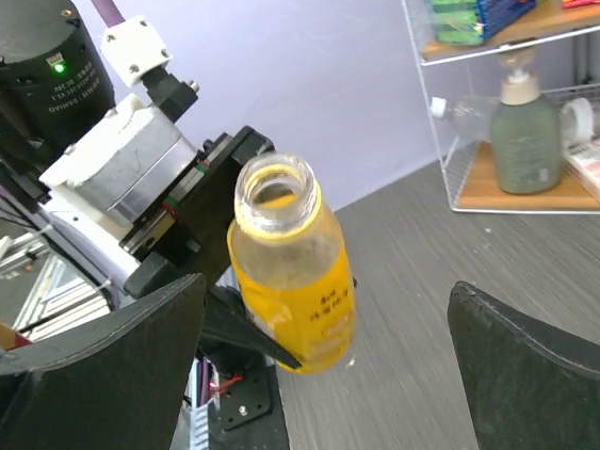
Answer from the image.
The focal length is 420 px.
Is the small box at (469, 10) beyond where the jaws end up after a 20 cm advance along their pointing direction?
yes
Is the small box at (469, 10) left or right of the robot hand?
right
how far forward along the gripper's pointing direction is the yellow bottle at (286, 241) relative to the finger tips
approx. 1.5 cm
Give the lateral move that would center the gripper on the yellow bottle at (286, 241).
1.4 cm to the left
